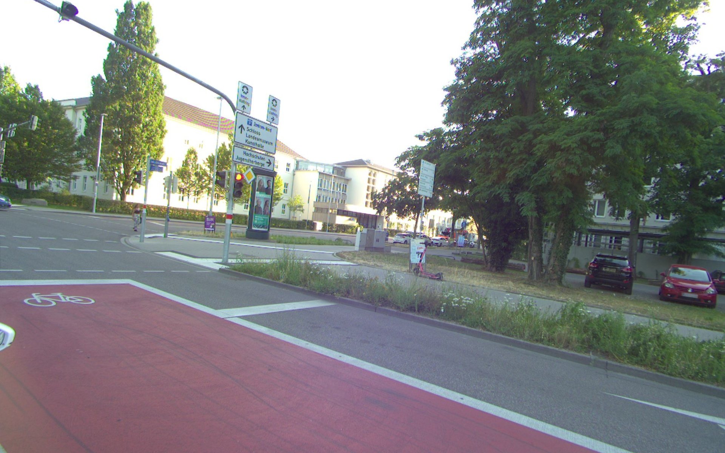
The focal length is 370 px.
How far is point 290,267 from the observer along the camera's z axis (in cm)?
1005

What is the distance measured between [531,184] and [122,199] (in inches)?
1639

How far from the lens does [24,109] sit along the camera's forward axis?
3555cm

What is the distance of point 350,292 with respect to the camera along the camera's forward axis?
8.99 meters

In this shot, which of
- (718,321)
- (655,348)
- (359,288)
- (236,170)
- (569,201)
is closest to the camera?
(655,348)

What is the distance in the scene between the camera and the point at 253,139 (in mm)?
12751

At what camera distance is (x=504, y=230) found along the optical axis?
20037 mm

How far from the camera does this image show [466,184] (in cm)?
2034

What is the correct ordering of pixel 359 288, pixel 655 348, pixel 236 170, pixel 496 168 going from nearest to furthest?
pixel 655 348
pixel 359 288
pixel 496 168
pixel 236 170

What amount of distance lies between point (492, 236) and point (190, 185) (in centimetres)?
3762

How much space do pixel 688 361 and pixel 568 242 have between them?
10028 mm

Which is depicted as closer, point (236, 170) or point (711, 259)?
point (711, 259)

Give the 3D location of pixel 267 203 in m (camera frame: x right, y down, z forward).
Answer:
(-6.30, -2.10, 24.25)

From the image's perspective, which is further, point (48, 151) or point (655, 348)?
point (48, 151)

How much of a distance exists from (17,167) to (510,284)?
43.9 m

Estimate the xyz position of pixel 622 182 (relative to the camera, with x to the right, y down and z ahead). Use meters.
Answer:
(8.76, -1.76, 12.61)

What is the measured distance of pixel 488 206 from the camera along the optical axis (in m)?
20.0

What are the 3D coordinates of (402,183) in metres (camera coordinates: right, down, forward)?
(3.68, -4.87, 35.60)

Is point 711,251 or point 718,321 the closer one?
point 718,321

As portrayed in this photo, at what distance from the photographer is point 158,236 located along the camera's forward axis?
65.3 feet

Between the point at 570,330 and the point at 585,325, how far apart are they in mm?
505

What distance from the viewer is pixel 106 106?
37043 millimetres

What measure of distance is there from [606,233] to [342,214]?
133ft
